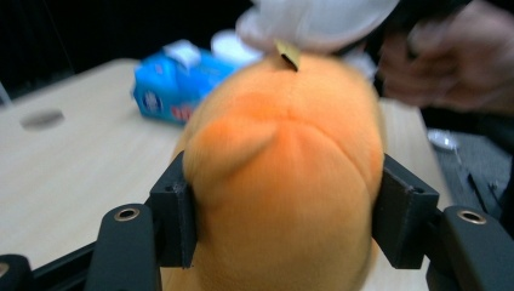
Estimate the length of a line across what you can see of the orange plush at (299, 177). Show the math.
Physical size ≈ 5.7 cm
Opposite edges: (183, 166), (378, 185)
Size in pixels = √((378 − 183)² + (185 − 166)²) = 196 px
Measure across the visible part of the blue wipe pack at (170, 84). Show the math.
Physical size ≈ 13.1 cm
Opposite edges: (142, 114), (204, 50)
Size in pixels = √((204 − 142)² + (114 − 50)²) = 89 px
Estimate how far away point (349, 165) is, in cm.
7.1
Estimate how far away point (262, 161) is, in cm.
6.7
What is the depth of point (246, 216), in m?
0.068
